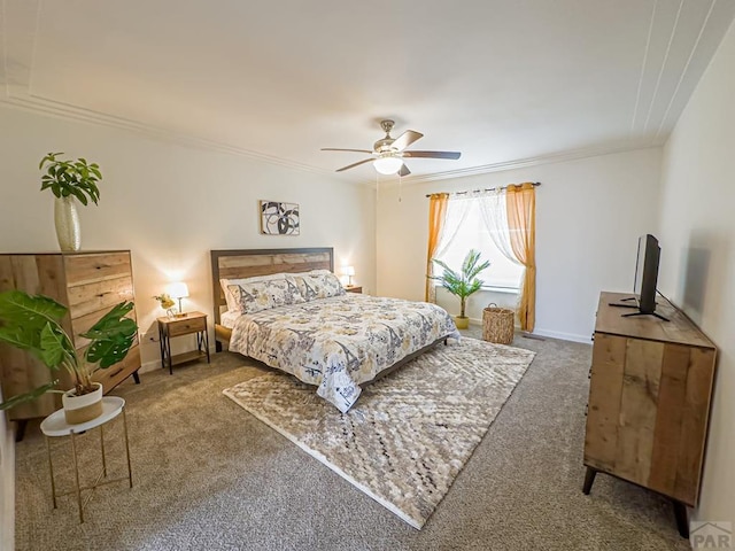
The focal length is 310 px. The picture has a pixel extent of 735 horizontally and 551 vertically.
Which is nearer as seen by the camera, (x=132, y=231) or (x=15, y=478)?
(x=15, y=478)

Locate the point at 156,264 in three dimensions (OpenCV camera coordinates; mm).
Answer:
(-2312, -120, 3367)

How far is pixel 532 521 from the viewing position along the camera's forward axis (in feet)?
5.00

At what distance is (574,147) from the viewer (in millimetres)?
3764

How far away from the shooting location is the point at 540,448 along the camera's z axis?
2.07 meters

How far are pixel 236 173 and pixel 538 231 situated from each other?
4.21 metres

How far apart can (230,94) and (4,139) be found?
1.87 meters

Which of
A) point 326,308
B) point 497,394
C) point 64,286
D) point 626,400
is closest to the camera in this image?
point 626,400

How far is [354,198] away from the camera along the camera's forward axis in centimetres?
570

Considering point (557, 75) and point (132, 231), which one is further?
point (132, 231)

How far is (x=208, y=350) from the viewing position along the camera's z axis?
139 inches

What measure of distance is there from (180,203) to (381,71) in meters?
2.70

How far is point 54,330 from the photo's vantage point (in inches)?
61.2

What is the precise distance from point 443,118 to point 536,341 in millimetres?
3160

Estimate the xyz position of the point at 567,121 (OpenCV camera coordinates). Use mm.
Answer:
(1931, -1488, 2957)

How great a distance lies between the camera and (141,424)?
7.66ft

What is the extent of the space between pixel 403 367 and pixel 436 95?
8.51 ft

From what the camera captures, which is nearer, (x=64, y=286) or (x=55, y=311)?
(x=55, y=311)

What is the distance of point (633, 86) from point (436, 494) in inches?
123

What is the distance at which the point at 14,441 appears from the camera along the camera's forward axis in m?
2.10

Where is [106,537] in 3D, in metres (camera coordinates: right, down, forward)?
(-1.24, 1.24, 1.45)

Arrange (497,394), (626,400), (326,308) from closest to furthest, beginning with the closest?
(626,400) → (497,394) → (326,308)

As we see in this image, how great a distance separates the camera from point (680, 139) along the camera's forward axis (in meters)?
2.69
